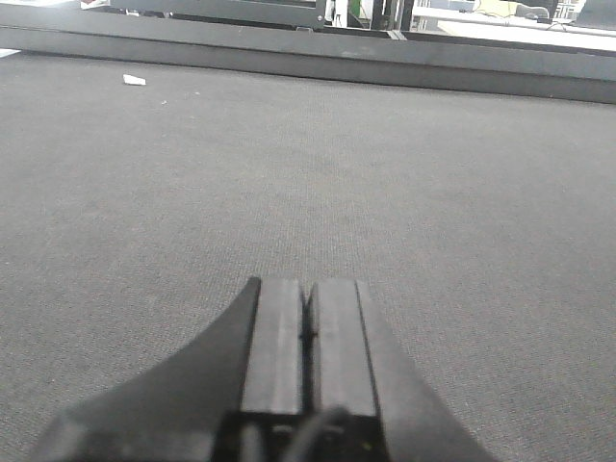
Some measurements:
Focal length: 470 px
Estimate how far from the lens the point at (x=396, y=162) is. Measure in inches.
The distance from the camera to the point at (x=396, y=162) is 21.9 inches.

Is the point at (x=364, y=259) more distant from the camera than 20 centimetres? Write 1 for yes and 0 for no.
1

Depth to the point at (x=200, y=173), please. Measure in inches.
Along the camera's viewing axis, the point at (x=200, y=173) is 19.0 inches out.

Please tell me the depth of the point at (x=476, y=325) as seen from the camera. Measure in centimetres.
The point at (x=476, y=325) sits 30.9 centimetres from the camera.

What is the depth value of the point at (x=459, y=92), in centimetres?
The z-distance from the camera to the point at (x=459, y=92) is 91.3 centimetres.

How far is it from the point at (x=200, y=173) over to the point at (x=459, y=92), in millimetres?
The point at (x=459, y=92) lies at a distance from the point at (x=200, y=173) of about 622 millimetres.

